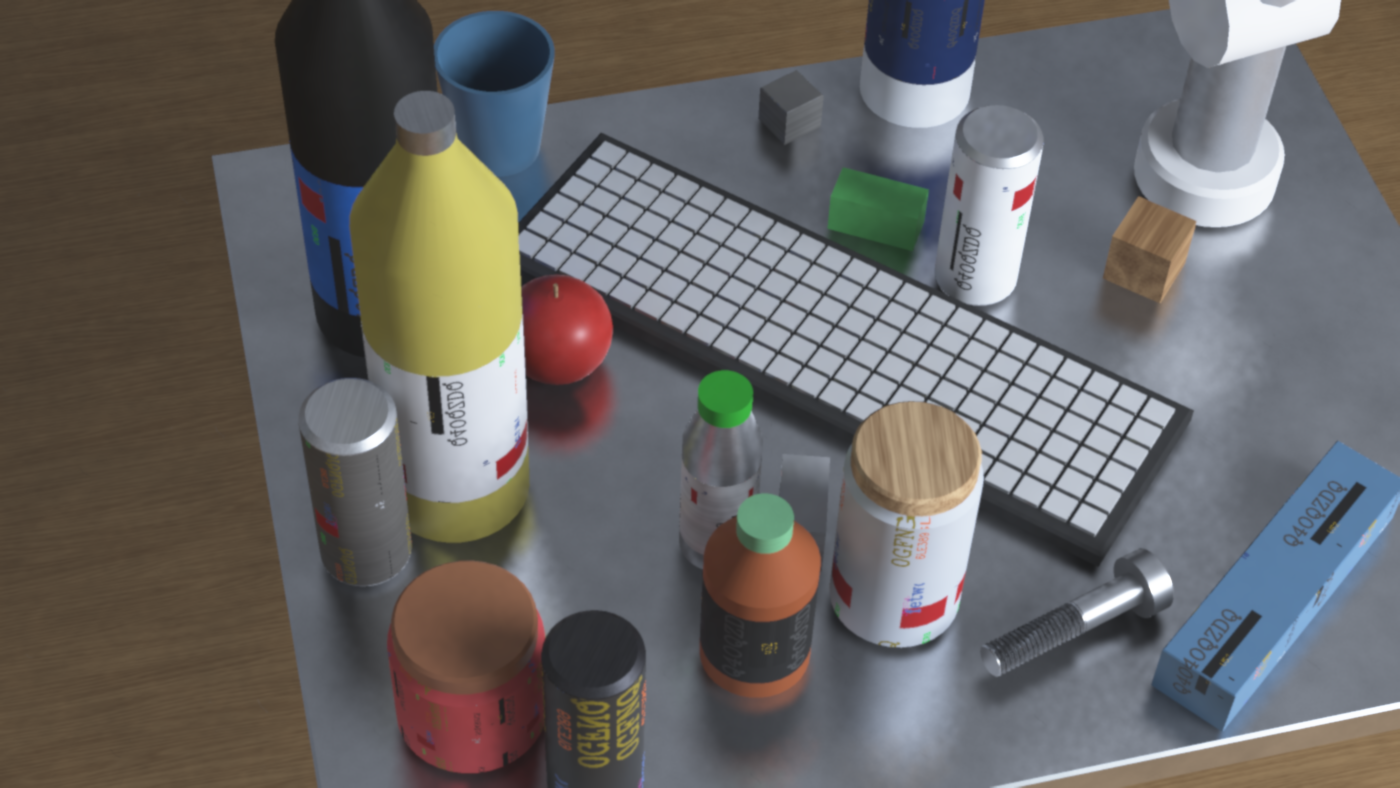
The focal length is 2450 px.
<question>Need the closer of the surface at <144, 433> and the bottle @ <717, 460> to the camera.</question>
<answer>Going with the bottle @ <717, 460>.</answer>
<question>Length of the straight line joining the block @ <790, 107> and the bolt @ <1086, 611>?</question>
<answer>It comes to 0.43 m.</answer>
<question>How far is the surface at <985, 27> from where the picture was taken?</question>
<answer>The depth is 2.63 m.</answer>
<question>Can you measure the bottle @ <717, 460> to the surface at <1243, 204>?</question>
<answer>Roughly 0.45 m.</answer>
